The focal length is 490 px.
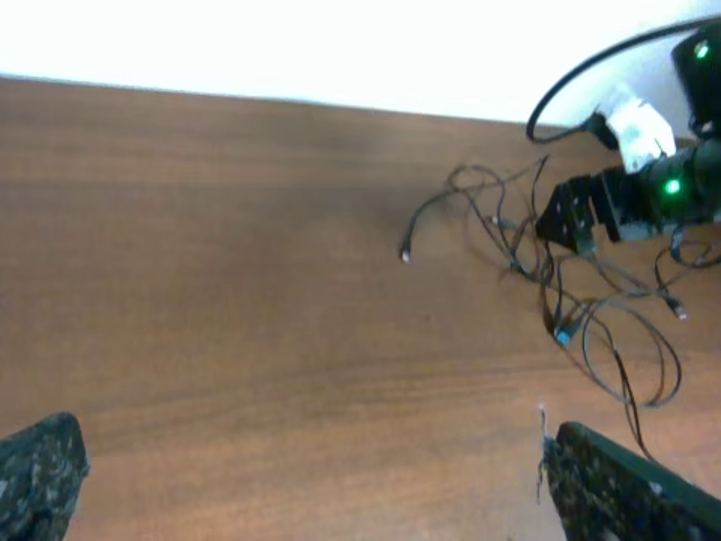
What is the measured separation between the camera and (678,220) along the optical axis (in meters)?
0.417

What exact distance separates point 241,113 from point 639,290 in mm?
593

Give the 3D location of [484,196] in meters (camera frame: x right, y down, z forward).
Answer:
(0.171, -0.104, 0.694)

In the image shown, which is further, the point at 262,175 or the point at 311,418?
the point at 262,175

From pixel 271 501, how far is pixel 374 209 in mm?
350

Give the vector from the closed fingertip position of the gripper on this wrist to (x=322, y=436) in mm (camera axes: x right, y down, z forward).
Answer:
(-27, 115, 340)

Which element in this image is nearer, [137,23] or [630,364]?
[137,23]

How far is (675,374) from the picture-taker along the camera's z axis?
0.641 meters

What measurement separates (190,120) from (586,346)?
1.811ft

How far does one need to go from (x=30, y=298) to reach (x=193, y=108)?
300 millimetres

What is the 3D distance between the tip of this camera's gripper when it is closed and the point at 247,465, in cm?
34.1

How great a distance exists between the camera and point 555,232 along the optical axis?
19.48 inches

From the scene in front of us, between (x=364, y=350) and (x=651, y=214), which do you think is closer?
(x=651, y=214)

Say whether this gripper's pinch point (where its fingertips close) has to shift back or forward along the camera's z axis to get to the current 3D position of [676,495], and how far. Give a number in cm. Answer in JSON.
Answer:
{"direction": "back", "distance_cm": 2.5}

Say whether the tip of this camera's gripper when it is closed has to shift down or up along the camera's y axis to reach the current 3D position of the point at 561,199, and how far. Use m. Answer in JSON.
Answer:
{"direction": "up", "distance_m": 0.100}

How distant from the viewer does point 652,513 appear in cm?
7.2

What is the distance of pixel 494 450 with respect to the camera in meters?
0.491

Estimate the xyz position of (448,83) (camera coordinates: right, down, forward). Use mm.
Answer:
(125, -269, 710)

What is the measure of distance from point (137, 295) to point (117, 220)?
88 mm

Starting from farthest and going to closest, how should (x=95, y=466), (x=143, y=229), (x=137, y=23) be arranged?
1. (x=137, y=23)
2. (x=143, y=229)
3. (x=95, y=466)

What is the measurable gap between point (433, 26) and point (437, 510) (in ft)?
1.816

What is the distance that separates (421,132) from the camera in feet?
2.362

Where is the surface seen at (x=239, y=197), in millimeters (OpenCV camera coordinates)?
(-136, -82, 541)

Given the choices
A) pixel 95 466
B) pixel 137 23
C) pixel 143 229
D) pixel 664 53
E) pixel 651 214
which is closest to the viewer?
pixel 95 466

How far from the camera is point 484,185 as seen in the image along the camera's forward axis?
706 mm

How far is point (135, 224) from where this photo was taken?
1.565 ft

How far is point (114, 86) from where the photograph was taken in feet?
1.844
